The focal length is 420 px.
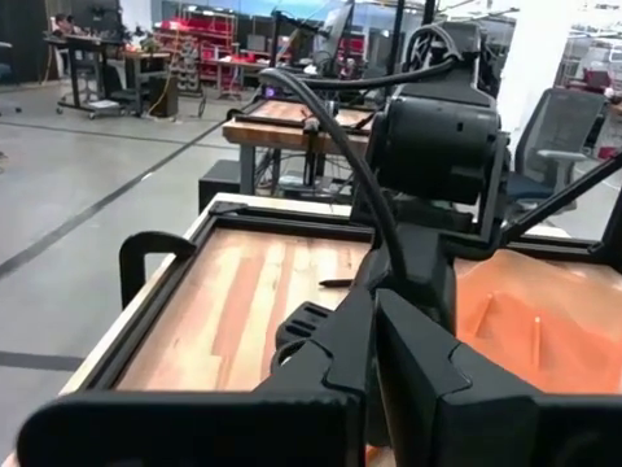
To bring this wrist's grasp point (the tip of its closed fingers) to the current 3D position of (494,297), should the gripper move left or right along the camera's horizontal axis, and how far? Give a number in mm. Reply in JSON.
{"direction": "right", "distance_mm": 250}

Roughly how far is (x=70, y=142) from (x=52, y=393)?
3835 millimetres

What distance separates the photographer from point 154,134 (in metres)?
5.34

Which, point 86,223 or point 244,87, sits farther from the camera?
point 244,87

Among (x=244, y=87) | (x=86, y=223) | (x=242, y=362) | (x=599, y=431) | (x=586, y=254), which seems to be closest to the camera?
(x=599, y=431)

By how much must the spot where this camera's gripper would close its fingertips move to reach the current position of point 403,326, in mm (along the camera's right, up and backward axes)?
(0, 2, 28)

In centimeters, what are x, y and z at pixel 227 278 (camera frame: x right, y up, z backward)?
(-11.6, -6.3, -59.8)

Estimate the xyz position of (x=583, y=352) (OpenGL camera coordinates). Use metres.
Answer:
(0.341, -0.148, -0.496)

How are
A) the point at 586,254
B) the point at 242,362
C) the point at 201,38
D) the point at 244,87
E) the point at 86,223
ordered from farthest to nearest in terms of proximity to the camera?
the point at 244,87, the point at 201,38, the point at 86,223, the point at 586,254, the point at 242,362

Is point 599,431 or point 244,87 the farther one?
point 244,87

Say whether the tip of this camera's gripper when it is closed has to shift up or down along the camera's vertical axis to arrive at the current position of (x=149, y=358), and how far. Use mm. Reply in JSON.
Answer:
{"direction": "down", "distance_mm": 107}

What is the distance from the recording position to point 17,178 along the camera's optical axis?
3504 millimetres

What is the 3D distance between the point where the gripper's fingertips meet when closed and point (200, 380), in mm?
354

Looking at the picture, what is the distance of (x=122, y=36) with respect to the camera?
216.95 inches

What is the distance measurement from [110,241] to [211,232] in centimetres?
217.0

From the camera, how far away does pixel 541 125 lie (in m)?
2.56

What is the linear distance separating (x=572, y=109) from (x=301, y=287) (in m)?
2.51

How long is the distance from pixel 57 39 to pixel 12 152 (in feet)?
7.15

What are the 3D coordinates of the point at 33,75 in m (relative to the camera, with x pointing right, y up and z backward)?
(-3.795, 2.156, -5.998)

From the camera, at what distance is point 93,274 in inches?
90.16

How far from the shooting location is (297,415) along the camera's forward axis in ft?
0.11

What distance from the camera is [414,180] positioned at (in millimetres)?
249

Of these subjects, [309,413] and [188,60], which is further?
[188,60]

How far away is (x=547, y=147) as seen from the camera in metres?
2.54

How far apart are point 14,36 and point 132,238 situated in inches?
255.62

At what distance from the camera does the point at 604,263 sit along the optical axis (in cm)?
74.2

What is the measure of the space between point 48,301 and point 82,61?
17.180 ft
